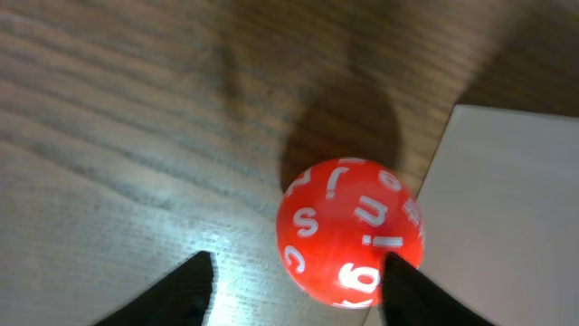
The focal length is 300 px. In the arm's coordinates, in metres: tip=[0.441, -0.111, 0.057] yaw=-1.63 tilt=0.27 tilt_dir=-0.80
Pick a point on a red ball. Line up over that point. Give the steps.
Red ball: pixel (350, 218)
Where the gripper would land: (279, 237)
Offset right in the image ≈ 0.023 m
Offset up in the image ≈ 0.012 m
Image right, in the arm's axes = (cos(yaw), sin(yaw)) = (cos(-1.63), sin(-1.63)) = (-0.059, -0.998)
Image up, in the arm's axes = (-sin(yaw), cos(yaw)) = (0.998, -0.059)
Move = offset right * image right + offset up * image up = 0.023 * (-0.059, -0.998) + 0.012 * (0.998, -0.059) = (0.011, -0.024) m
Goal = tip + move = (0.441, -0.111) + (0.011, -0.024) = (0.452, -0.135) m
Length of the move = sqrt(0.011^2 + (-0.024)^2) = 0.026 m
Already lined up (within 0.02 m)? 0.026 >= 0.02, so no
